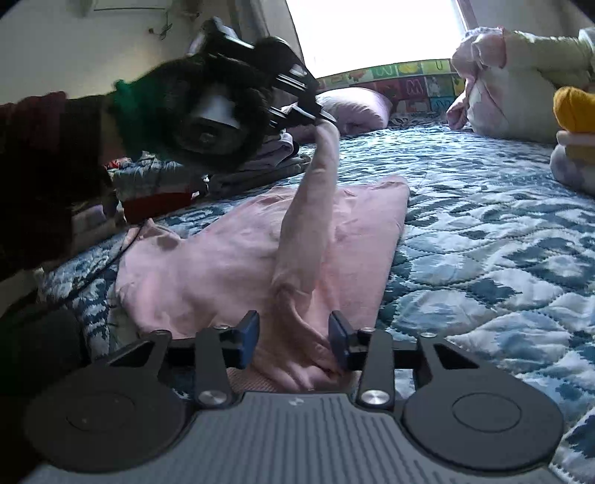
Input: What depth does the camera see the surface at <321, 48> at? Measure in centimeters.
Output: 155.1 cm.
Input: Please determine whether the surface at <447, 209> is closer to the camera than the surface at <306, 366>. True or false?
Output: False.
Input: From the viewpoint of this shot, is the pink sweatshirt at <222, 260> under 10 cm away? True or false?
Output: False.
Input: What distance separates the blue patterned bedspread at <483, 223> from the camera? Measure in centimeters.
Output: 22.8 cm.
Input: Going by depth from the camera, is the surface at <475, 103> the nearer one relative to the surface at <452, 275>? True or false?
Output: False.
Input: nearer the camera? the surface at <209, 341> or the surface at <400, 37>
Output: The surface at <209, 341>.
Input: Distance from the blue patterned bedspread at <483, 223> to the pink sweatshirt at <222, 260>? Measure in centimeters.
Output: 27.0 cm.
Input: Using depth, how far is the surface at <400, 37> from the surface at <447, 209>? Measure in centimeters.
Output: 177.5 cm.
